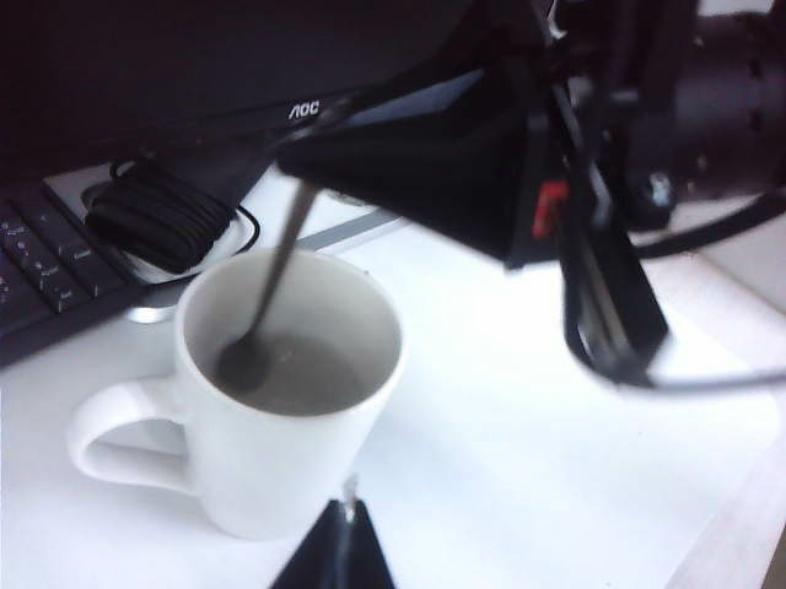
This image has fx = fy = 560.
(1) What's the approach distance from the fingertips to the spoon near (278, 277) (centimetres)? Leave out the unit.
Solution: 13.5
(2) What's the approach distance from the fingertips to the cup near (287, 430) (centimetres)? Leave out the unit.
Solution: 6.8
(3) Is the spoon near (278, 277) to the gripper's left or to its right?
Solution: left
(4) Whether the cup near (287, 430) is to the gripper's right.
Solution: no
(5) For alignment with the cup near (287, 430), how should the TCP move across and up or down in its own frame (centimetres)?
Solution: left 2.8, down 4.3
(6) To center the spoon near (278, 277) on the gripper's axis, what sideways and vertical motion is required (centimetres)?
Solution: left 4.3, down 2.3
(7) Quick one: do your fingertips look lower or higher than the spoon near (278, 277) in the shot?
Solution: lower
